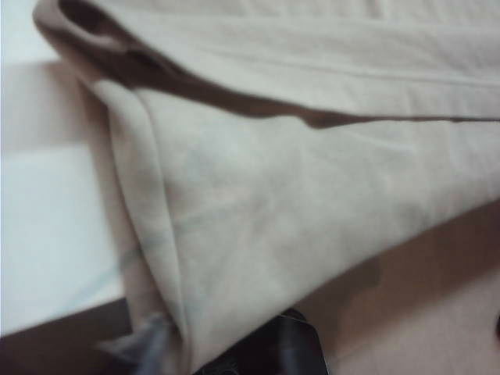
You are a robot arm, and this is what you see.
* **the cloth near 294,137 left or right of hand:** Right.
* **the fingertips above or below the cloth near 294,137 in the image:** Below.
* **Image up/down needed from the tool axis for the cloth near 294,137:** Up.
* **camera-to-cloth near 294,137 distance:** 15.4 centimeters.
